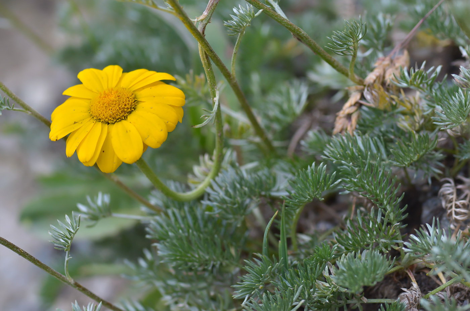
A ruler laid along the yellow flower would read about 0.04 meters.
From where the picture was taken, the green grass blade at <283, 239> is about 0.12 meters away.
